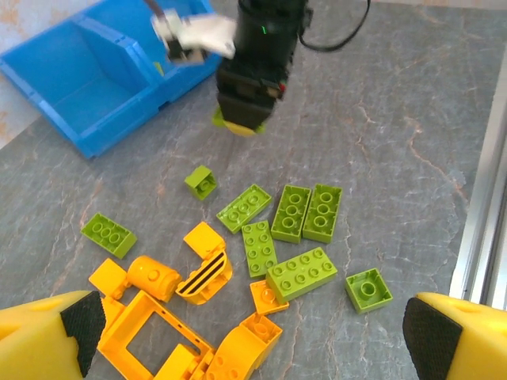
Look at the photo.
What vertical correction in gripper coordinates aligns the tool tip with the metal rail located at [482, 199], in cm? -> Shift 8.7 centimetres down.
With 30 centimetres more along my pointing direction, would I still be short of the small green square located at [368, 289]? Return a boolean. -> False
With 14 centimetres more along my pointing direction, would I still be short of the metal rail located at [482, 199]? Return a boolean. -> True
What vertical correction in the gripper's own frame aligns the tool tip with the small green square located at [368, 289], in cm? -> The gripper should go 14.3 centimetres down.
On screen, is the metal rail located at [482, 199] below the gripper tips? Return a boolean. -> False.
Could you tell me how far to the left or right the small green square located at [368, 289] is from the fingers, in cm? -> Looks like 11.1 centimetres to the right.
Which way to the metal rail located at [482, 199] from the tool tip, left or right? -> Right for the metal rail located at [482, 199].
